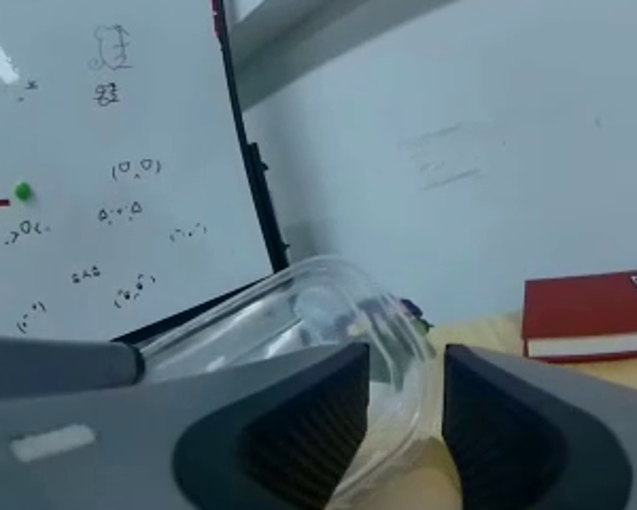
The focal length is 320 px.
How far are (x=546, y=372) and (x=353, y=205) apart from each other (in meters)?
0.769

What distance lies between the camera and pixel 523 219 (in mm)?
525

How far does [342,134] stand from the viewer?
30.40 inches

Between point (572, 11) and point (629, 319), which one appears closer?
point (629, 319)

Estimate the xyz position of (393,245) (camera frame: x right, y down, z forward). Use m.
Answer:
(0.183, -0.021, 0.776)

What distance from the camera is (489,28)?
1.423 ft

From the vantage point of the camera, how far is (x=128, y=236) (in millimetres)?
596

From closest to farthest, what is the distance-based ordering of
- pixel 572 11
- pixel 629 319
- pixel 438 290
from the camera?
pixel 629 319 < pixel 572 11 < pixel 438 290

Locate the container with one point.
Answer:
[294, 300]

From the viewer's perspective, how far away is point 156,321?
2.069 ft

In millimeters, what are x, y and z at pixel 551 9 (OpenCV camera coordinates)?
(379, -413, 343)

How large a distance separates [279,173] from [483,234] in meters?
0.654

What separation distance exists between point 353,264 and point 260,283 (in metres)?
0.278

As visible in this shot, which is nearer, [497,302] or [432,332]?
[432,332]

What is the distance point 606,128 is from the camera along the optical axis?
35.8 cm

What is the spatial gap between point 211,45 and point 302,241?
606 millimetres

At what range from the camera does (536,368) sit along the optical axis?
0.079m

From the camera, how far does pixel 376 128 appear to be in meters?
0.695
